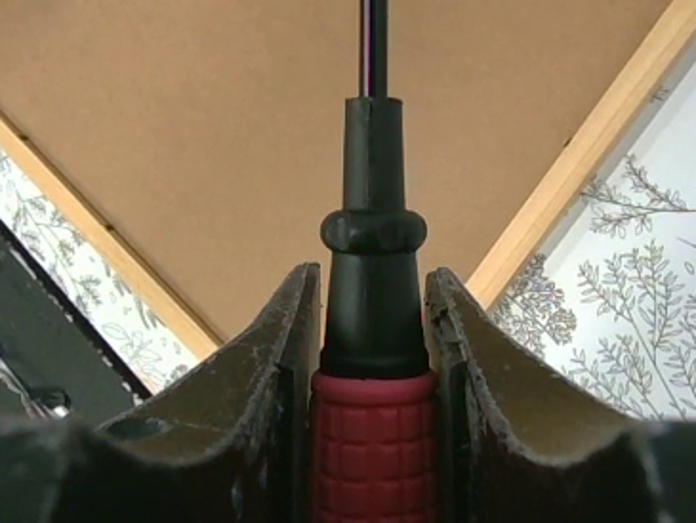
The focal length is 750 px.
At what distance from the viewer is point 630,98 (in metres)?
0.316

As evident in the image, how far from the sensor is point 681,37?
305mm

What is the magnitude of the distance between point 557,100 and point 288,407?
276 millimetres

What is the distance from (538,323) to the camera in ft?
1.144

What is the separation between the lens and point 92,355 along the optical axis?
0.480m

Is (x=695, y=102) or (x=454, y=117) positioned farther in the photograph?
(x=454, y=117)

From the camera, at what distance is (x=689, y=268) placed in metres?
0.317

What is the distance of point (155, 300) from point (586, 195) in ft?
0.833

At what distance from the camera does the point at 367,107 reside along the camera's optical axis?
0.365 ft

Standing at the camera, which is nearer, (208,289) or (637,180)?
(637,180)

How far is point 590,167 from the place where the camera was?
32.7cm

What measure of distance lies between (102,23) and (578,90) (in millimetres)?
301

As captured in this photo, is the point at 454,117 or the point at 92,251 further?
the point at 92,251

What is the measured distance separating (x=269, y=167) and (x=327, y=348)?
305 millimetres

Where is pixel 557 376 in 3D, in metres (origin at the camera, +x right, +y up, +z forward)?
(0.026, -0.014, 0.093)

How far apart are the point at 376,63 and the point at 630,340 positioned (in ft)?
0.845

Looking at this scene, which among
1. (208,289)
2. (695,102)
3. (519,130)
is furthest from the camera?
(208,289)

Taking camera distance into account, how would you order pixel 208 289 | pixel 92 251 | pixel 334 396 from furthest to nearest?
pixel 92 251
pixel 208 289
pixel 334 396

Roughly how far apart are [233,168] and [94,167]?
0.350ft

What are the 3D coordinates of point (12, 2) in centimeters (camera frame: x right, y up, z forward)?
(-22.9, 17.6, 50.5)

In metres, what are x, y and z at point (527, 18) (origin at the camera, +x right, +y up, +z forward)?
(0.085, 0.115, 0.340)

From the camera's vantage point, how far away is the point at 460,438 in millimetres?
97

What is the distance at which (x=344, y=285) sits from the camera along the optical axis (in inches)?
4.45
